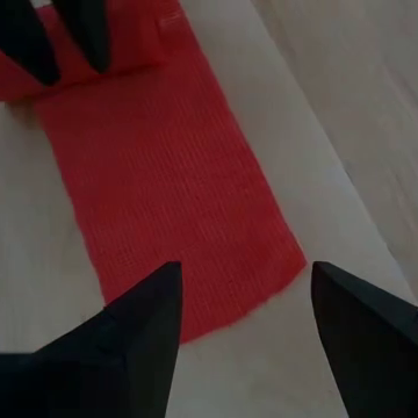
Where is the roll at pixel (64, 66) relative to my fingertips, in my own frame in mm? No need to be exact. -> 86 left, 57 up, 108 forward
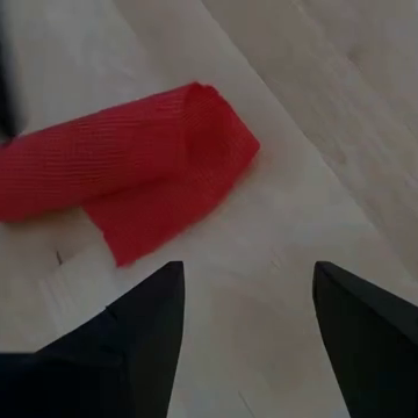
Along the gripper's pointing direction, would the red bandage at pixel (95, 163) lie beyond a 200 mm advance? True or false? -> False.
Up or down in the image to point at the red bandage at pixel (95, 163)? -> up
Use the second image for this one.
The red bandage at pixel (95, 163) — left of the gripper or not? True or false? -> True.
